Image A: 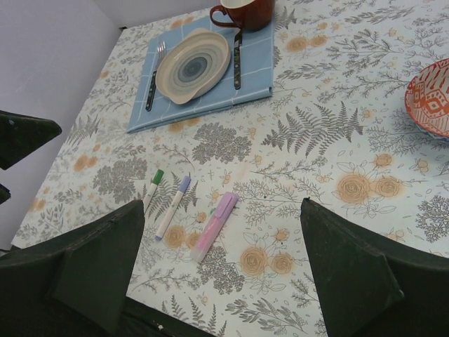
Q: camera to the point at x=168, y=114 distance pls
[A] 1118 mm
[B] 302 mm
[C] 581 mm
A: C
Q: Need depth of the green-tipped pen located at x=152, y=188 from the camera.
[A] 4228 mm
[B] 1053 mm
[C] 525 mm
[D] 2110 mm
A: C
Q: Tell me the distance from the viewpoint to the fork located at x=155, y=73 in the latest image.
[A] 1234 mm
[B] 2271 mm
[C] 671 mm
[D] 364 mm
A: C
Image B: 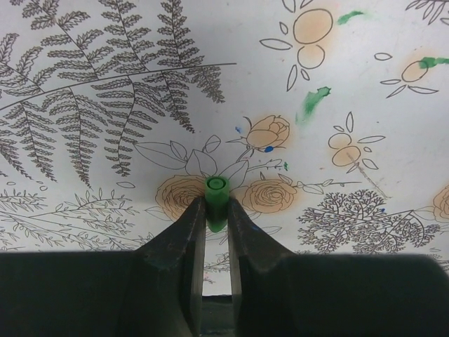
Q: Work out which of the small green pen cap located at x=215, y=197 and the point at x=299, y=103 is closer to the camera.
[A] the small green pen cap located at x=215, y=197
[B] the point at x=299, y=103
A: B
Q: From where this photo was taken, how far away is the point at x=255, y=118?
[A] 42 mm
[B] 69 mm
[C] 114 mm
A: C
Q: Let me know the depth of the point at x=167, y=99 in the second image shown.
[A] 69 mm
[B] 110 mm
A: B
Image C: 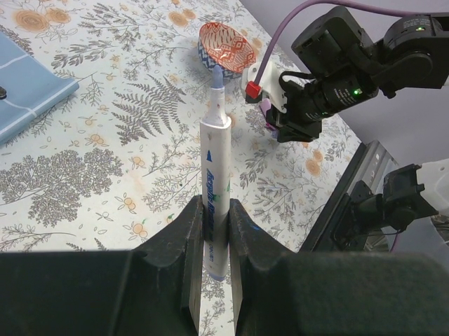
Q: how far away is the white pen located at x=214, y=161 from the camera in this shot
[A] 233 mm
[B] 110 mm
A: B
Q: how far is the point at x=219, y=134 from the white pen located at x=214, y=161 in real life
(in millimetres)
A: 11 mm.
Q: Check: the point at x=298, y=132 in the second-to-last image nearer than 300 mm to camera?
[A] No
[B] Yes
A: B
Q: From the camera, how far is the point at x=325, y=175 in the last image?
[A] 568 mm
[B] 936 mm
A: A
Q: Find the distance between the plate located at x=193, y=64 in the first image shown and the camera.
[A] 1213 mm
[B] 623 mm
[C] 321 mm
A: B
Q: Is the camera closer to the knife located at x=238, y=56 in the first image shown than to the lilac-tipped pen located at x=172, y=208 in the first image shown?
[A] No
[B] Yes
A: A
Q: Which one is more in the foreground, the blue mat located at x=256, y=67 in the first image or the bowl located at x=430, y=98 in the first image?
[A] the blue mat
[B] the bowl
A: B
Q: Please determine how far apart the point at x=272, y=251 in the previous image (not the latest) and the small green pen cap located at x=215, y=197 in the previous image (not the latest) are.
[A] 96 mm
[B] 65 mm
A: B
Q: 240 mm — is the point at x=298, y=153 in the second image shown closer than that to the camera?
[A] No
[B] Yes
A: B
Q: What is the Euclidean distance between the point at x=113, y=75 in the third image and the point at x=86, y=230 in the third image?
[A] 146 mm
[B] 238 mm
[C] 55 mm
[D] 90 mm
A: B
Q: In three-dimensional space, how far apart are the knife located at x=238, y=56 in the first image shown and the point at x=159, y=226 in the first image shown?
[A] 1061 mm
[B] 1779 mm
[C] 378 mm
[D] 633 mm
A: C
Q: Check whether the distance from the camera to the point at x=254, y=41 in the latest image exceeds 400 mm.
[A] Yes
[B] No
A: A
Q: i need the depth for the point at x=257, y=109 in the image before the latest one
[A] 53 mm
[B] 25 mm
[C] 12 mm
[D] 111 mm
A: D
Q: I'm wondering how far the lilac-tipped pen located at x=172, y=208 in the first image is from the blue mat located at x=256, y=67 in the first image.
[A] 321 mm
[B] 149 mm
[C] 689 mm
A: A
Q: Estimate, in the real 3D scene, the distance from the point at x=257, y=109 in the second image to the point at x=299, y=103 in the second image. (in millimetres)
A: 17 mm.
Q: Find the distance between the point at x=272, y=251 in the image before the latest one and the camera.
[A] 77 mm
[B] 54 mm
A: A
